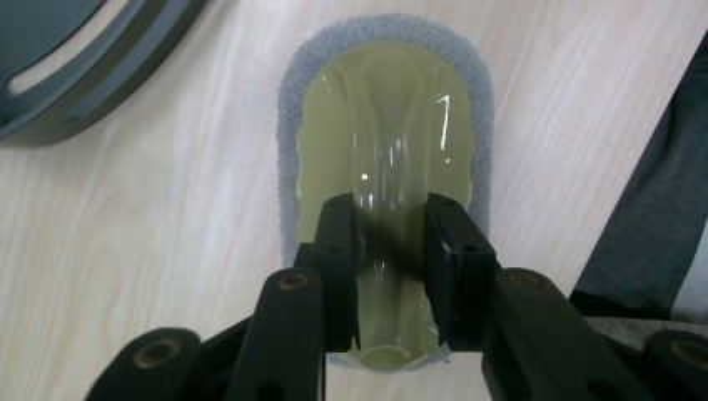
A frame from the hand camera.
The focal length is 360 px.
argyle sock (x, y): not in view
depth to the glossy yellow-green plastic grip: 92 mm
